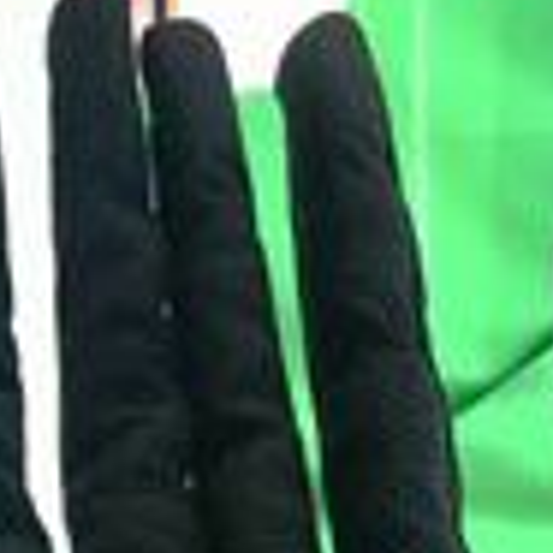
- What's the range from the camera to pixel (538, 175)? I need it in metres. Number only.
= 1.555
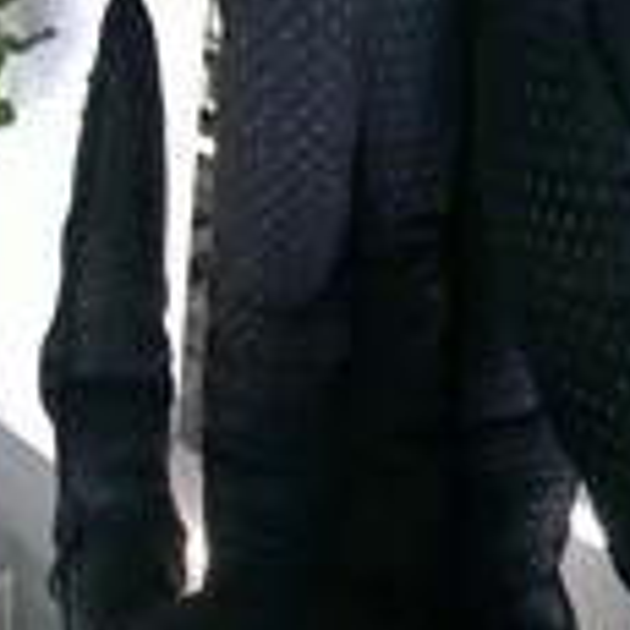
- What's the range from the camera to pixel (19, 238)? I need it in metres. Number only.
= 3.088
